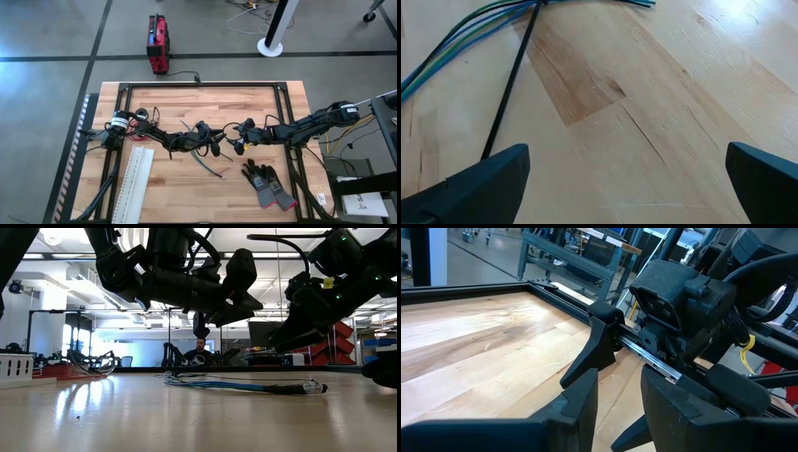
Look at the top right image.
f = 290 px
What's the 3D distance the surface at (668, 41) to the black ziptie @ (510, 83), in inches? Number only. 4.9
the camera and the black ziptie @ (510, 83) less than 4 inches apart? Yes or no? no
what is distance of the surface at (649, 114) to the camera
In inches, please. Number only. 7.3
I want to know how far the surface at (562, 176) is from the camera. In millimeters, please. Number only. 171
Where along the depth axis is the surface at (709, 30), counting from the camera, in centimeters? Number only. 21.9
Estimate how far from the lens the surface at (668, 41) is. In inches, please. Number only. 8.6
